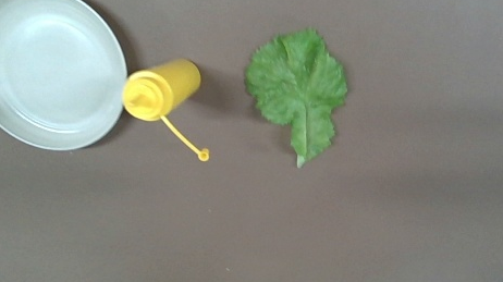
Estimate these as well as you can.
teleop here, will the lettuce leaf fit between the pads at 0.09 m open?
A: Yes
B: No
B
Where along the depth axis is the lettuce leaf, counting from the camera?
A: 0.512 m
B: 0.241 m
A
